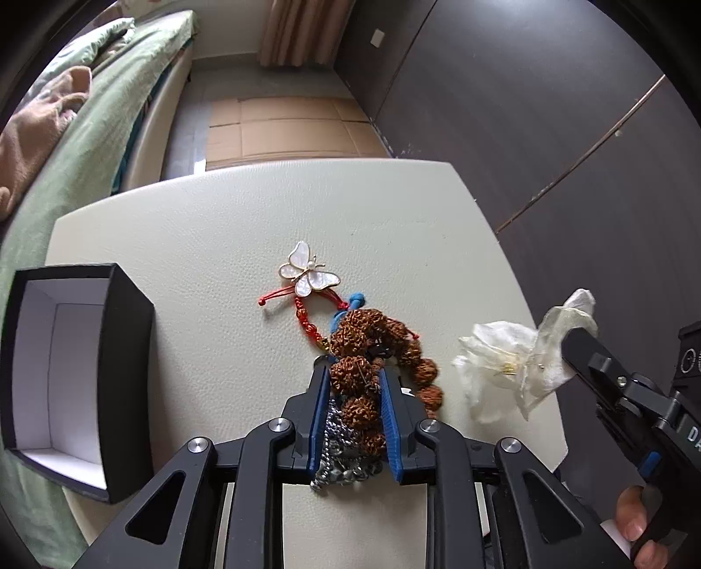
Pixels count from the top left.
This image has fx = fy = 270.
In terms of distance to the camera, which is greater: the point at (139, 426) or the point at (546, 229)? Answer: point at (546, 229)
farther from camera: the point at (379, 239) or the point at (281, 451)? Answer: point at (379, 239)
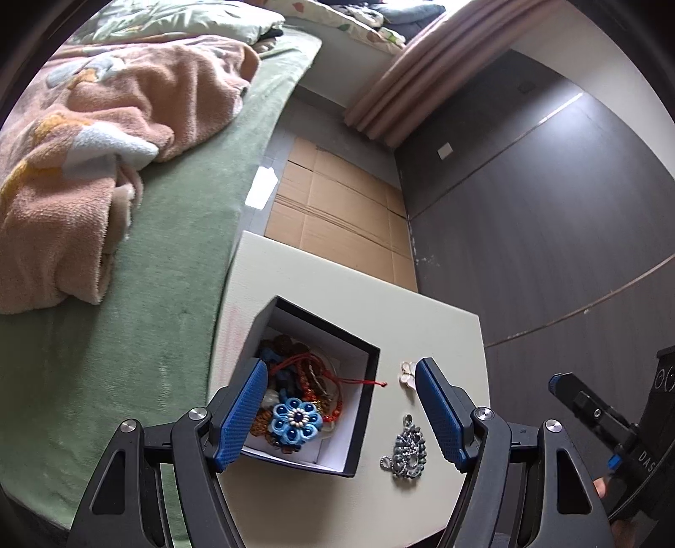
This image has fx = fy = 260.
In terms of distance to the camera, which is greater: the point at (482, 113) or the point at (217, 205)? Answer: point at (482, 113)
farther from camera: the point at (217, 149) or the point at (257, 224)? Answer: point at (257, 224)
